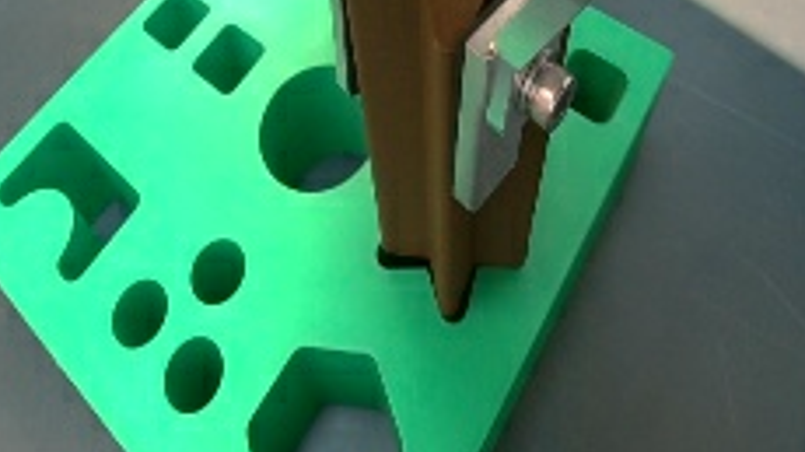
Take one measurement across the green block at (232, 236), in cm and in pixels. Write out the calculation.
True size ~ 23.7 cm
Opposite edges: (22, 131), (523, 382)
Size in pixels = sqrt((523 - 22)**2 + (382 - 131)**2) = 560 px
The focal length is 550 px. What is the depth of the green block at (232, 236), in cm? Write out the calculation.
Distance from the camera = focal length * true size / size in pixels = 550 * 23.7 / 560 = 23.3 cm
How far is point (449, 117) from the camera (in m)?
0.130
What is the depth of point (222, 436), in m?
0.187
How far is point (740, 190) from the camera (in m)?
0.263
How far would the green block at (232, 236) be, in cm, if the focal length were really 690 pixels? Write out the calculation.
Distance from the camera = focal length * true size / size in pixels = 690 * 23.7 / 560 = 29.2 cm
